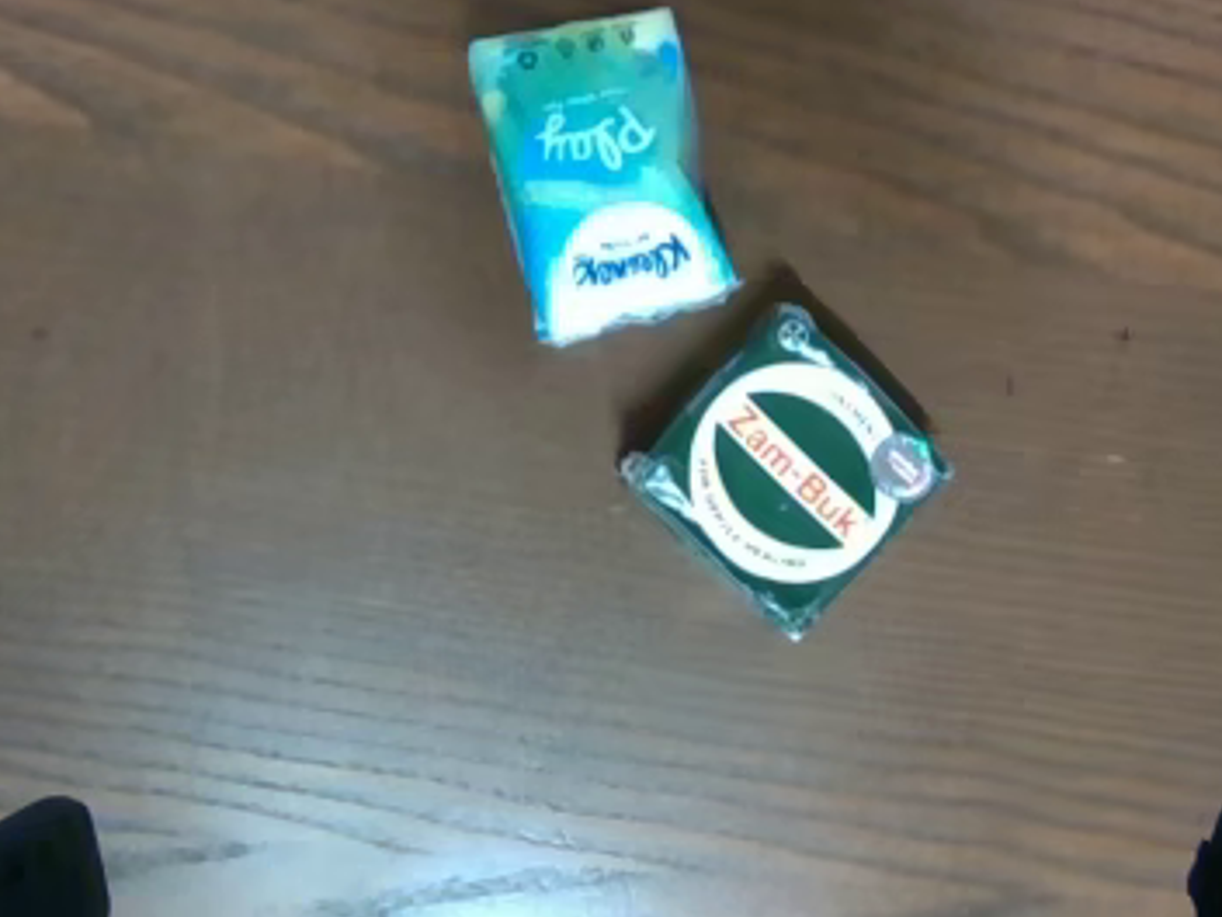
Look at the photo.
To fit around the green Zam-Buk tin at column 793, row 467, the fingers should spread 62 millimetres.
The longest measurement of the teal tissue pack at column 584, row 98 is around 74 millimetres.
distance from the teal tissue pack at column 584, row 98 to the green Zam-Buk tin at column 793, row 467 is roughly 105 millimetres
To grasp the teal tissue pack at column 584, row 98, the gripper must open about 49 millimetres.
